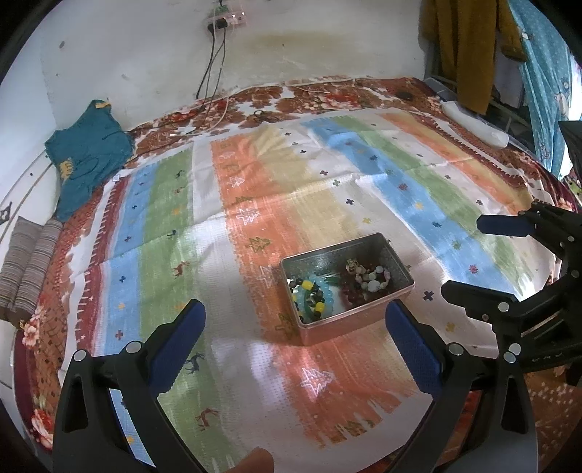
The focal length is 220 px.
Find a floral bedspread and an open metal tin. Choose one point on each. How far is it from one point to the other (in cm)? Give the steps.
Floral bedspread: pixel (327, 95), depth ≈ 82.8 cm
Open metal tin: pixel (397, 269), depth ≈ 25.5 cm
Difference in the image plane ≈ 67.4 cm
Depth difference = 82.8 - 25.5 = 57.3 cm
Total distance = √(difference in the image plane² + depth difference²) = √(67.4² + 57.3²) = 88.5 cm
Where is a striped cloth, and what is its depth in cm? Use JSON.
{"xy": [255, 175], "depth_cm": 48.9}
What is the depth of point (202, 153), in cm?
57.7
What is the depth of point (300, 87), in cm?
84.5
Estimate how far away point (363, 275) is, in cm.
29.7
